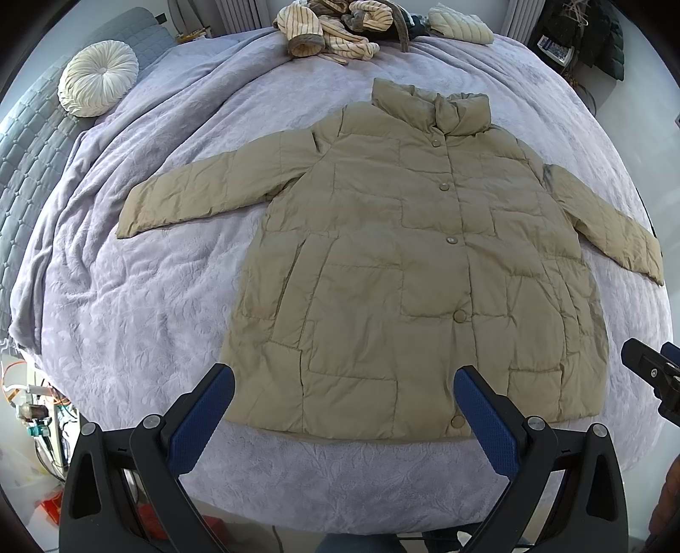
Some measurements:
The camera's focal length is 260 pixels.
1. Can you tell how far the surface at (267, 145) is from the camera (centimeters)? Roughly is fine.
~40 centimeters
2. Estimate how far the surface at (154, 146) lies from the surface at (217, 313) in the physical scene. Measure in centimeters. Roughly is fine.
~44 centimeters
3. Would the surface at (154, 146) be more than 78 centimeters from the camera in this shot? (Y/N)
N
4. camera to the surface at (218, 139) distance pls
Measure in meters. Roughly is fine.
~0.46 meters
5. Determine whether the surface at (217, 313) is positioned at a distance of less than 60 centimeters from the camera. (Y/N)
Y
